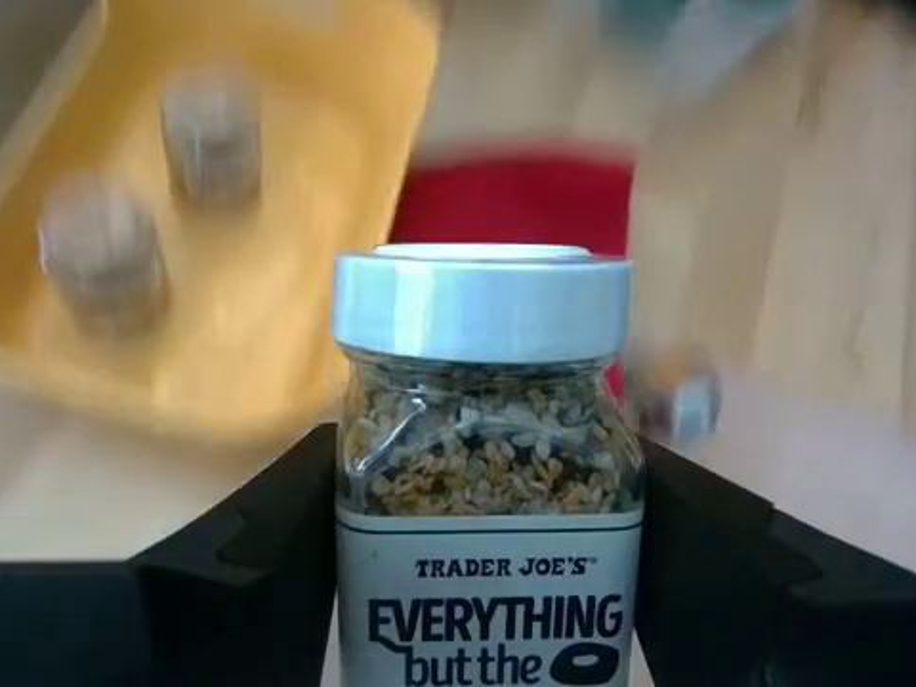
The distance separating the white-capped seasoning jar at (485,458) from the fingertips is 1.4 in.
